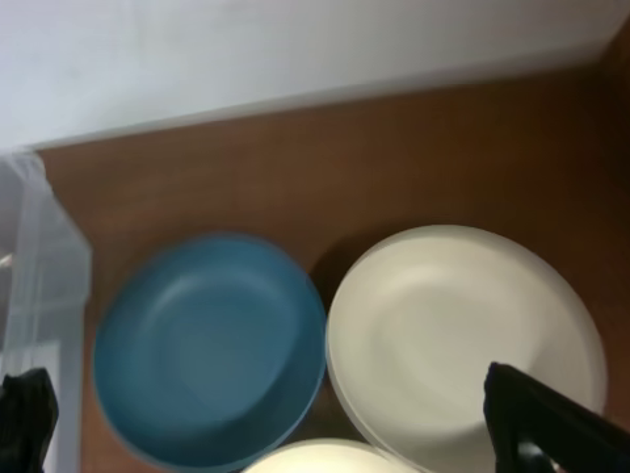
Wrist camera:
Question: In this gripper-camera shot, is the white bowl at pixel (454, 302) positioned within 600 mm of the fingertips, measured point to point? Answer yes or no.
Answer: yes

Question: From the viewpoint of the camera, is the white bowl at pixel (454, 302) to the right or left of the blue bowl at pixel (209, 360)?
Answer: right

